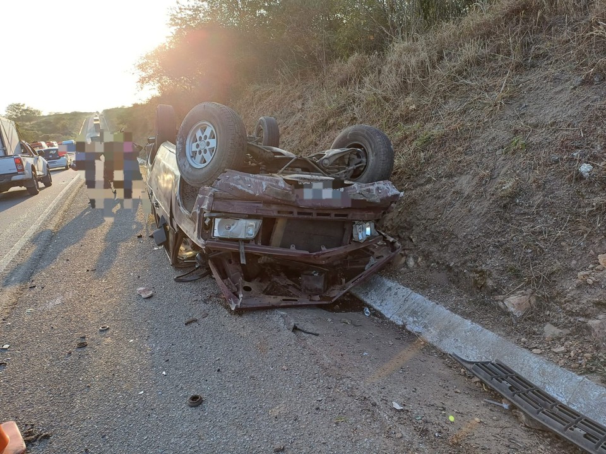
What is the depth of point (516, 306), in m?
3.354
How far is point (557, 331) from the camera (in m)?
3.068
